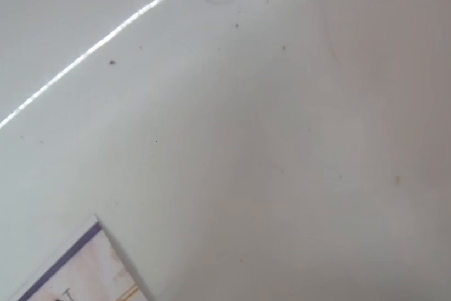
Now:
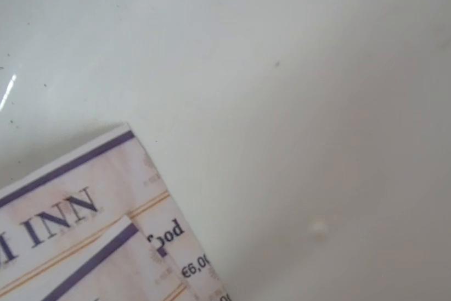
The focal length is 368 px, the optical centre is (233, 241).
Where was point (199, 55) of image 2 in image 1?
[12, 282]
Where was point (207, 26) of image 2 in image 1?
[16, 261]
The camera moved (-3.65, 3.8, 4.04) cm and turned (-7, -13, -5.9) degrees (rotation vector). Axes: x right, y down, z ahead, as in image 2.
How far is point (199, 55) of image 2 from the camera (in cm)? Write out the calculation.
In image 1: (12, 282)
Lens distortion: small, but non-square pixels can throw off triangulation
Depth ≈ 10.2 cm
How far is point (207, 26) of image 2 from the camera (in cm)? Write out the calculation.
In image 1: (16, 261)
Lens distortion: small, but non-square pixels can throw off triangulation
Depth ≈ 9.9 cm
